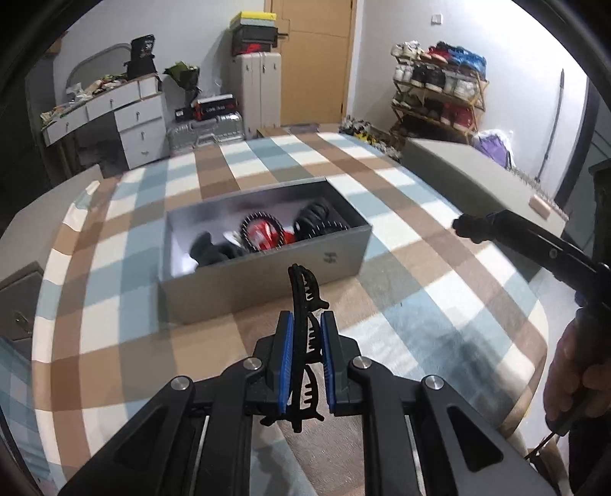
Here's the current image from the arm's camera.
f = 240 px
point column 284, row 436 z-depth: 136 mm
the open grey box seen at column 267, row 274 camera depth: 188 mm
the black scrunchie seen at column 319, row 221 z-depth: 238 mm
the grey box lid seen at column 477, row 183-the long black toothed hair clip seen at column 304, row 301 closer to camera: the long black toothed hair clip
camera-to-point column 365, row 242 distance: 211 mm
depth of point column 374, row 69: 1615 mm
